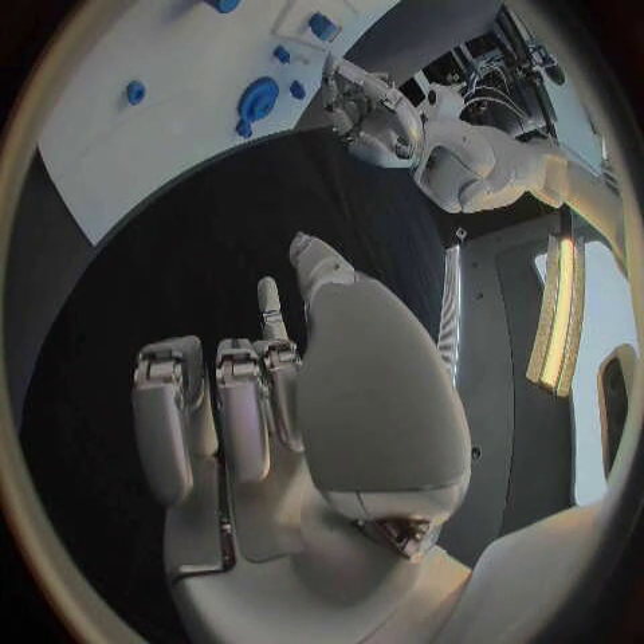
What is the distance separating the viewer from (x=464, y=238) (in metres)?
2.062

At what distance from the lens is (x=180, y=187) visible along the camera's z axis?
0.187m

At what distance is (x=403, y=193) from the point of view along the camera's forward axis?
1.427 meters

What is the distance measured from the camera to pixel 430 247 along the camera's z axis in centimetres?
168.0

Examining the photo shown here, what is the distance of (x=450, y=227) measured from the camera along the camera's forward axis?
2.127 meters

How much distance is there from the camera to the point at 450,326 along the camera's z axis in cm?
150.5

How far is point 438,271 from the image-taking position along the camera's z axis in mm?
1759

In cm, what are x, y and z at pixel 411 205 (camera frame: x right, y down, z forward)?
(92.7, -92.1, 151.1)

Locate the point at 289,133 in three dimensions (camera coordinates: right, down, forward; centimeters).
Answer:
(-6.1, -32.2, 30.3)

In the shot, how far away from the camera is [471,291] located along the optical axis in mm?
1588

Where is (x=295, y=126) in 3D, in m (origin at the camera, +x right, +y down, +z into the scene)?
(-0.046, -0.331, 0.296)

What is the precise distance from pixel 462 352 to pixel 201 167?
1.876 metres

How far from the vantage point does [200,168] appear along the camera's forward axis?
0.643ft
